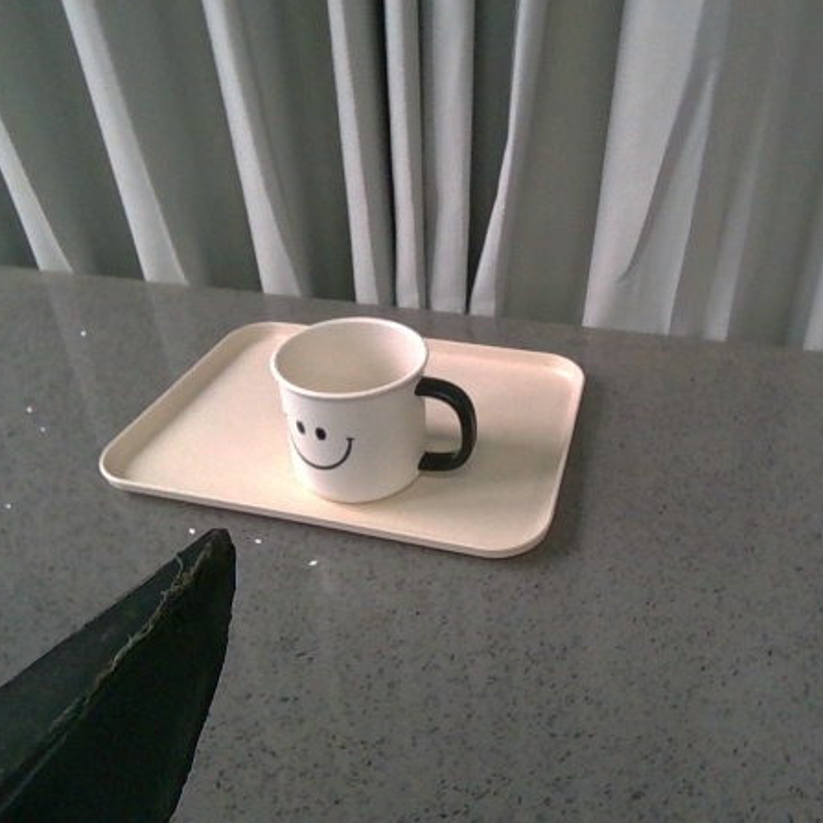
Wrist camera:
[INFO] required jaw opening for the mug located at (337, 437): 4.1 inches
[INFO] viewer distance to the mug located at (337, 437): 16.8 inches
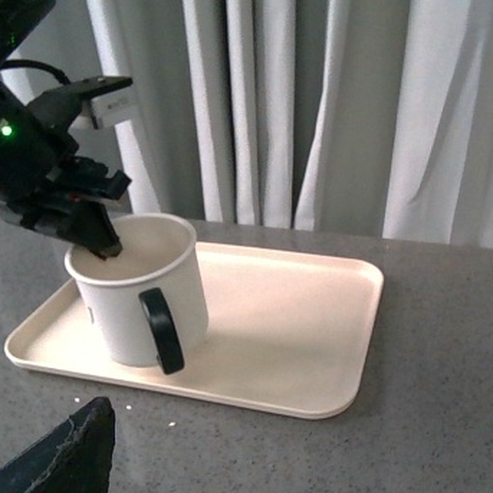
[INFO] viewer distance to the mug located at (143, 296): 15.9 inches
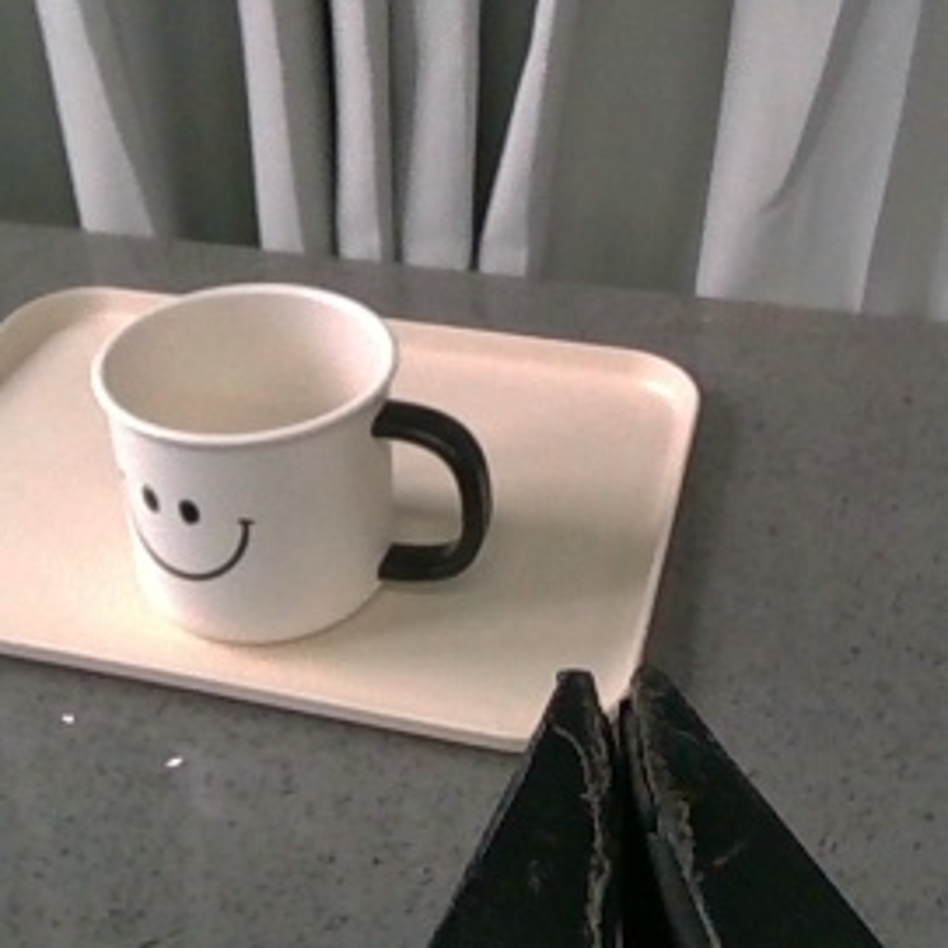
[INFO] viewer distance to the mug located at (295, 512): 16.6 inches
